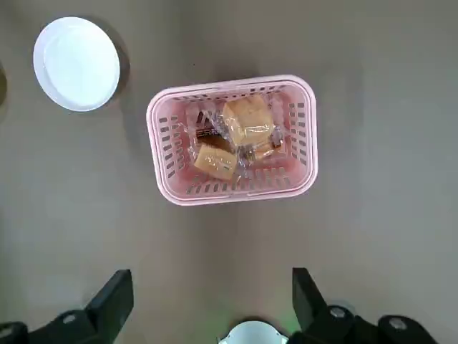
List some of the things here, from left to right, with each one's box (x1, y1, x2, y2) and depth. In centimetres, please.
1. white round object: [34, 17, 120, 112], 58.7 cm
2. pink plastic basket: [147, 75, 318, 206], 54.8 cm
3. packaged bread: [194, 143, 238, 180], 50.2 cm
4. packaged bread: [222, 95, 274, 147], 48.1 cm

